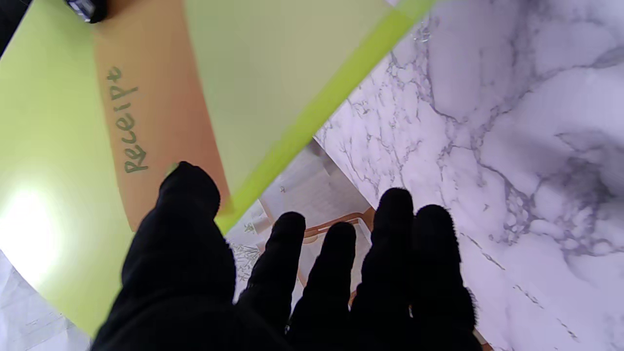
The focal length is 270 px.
the surface at (33, 323) → the surface at (246, 262) length (cm) ... 43
camera range to the surface at (497, 232) (cm) ... 24
farthest of the surface at (246, 262) and the surface at (510, 241) ... surface at (246, 262)
